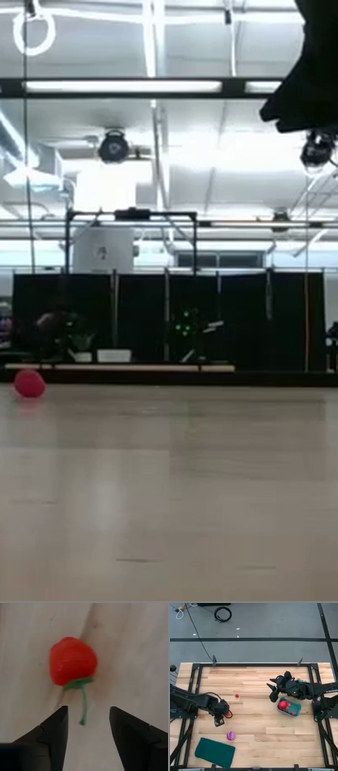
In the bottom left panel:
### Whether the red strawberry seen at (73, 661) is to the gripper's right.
Nope

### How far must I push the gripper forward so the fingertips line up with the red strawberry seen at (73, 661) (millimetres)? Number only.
16

